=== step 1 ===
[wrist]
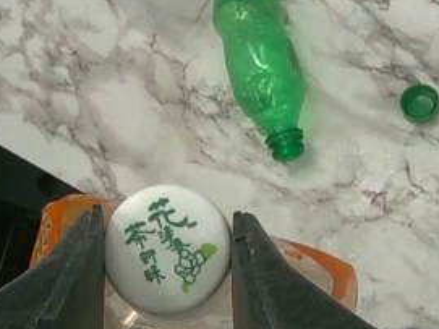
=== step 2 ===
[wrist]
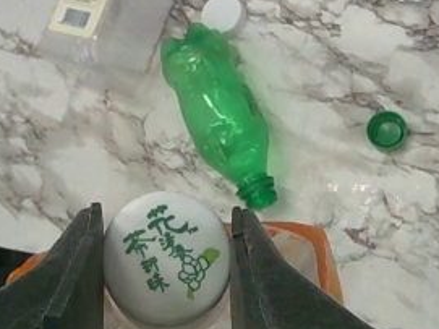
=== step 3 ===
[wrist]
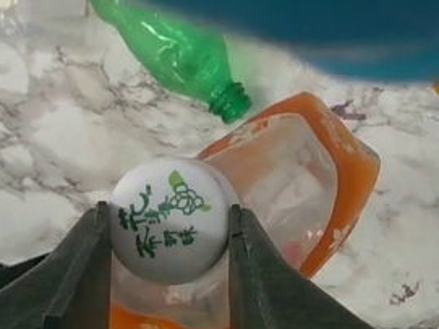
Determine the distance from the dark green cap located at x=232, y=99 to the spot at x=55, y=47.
20.4 centimetres.
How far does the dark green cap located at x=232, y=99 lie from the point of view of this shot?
46.6 centimetres.
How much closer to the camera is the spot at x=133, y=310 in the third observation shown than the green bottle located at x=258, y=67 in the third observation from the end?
31.9 centimetres.
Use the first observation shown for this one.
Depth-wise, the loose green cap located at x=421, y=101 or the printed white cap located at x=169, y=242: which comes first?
The printed white cap.
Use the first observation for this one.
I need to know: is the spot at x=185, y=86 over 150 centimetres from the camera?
No.
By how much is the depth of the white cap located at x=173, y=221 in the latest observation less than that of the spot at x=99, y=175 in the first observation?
46.6 centimetres.
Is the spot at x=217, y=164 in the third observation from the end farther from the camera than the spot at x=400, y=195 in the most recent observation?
Yes.
